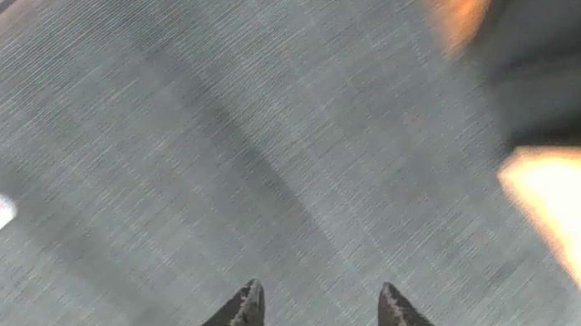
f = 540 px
Input: how far do I still have to push forward to be even with the striped cloth near (157, 158)
Report lengths in cm. A rough figure will do. Write numbers in words.
Output: Seven centimetres.
Input: How far across, left or right, is the striped cloth near (157, 158) from the jaws in cm? A rough figure will do. Write numbers in words.
Output: Left: six centimetres.
